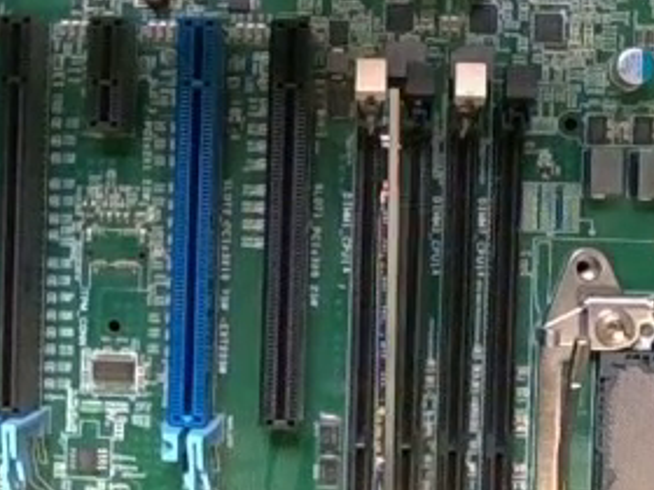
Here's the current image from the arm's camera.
<question>Where along the depth axis is the spot at pixel x=230, y=33, counting from the camera in m? Digits only.</question>
<answer>0.21</answer>
<question>The spot at pixel x=381, y=416 — depth in m? Digits only.</question>
<answer>0.21</answer>
<question>depth from camera for the spot at pixel x=258, y=248
Use m. Digits only.</question>
<answer>0.21</answer>
<question>Need depth of the spot at pixel x=608, y=344 from the camera. Use m. Digits only.</question>
<answer>0.20</answer>
<question>Checking: how far is the spot at pixel x=248, y=409 from my camera right now in m? Digits only.</question>
<answer>0.21</answer>
<question>What's the camera depth reading for the spot at pixel x=190, y=150 in m? Digits only.</question>
<answer>0.20</answer>
